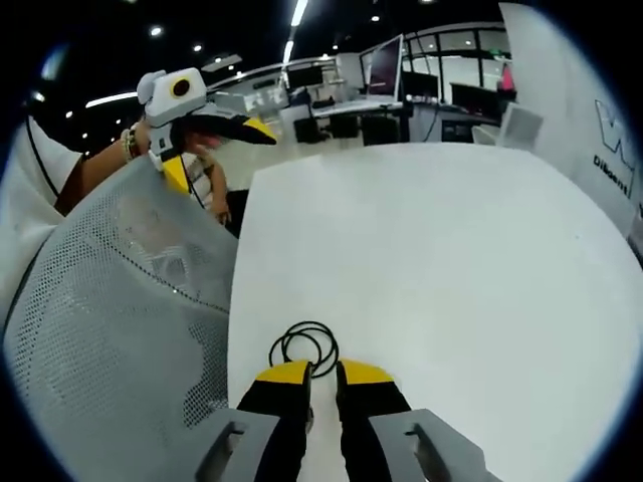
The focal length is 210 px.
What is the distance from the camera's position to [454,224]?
0.807ft

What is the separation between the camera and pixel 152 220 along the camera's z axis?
0.593ft

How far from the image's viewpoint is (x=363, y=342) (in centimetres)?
16.0

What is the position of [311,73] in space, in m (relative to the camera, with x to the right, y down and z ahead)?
(-0.191, -2.772, 2.366)

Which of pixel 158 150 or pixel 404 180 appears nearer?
pixel 158 150

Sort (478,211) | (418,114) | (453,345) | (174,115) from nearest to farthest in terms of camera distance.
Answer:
(453,345), (174,115), (478,211), (418,114)

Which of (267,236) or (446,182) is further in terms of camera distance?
(446,182)

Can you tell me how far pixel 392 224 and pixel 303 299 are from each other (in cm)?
14.8

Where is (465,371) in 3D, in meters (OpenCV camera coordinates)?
(0.112, 0.092, 0.123)

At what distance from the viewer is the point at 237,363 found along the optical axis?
158mm

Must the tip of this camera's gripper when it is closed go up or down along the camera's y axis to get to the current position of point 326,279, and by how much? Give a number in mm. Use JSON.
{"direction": "up", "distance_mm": 37}

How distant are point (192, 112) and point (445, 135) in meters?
1.982

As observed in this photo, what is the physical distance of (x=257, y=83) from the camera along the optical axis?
3637 millimetres

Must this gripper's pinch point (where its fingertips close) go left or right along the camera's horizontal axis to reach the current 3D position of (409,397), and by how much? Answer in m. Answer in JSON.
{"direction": "right", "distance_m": 0.058}

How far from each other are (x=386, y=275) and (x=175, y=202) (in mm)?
267

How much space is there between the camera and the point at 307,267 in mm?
229

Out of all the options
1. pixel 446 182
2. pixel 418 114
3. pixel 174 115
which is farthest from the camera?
pixel 418 114

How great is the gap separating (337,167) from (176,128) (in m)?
0.324

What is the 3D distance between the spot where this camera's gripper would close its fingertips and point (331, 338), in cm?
4.0

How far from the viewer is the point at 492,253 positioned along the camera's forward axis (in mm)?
200

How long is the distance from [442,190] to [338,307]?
0.276 metres

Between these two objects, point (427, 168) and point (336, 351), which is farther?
point (427, 168)

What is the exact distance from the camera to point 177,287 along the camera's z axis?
0.190 metres

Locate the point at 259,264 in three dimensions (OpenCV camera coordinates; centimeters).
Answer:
(-7.7, 1.1, 24.3)

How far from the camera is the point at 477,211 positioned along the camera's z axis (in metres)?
0.260

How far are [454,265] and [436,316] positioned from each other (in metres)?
0.070

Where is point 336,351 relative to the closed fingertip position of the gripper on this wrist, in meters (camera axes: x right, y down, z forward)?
(0.005, 0.015, 0.031)
